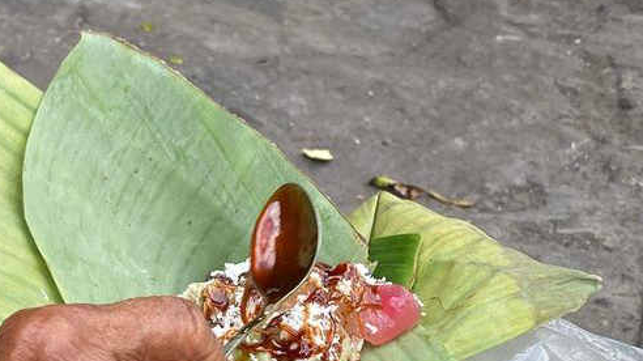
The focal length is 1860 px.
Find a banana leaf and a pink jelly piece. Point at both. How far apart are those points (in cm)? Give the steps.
Banana leaf: pixel (196, 217), depth: about 57.2 cm
Pink jelly piece: pixel (388, 313), depth: about 53.3 cm
Offset in the image plane: about 6.3 cm
Depth offset = 57.2 - 53.3 = 3.9 cm
Straight-line distance = sqrt(offset in the image plane^2 + depth offset^2) = sqrt(6.3^2 + 3.9^2) = 7.4 cm
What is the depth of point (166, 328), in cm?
45.5
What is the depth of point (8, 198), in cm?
55.0
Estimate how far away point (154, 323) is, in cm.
45.4
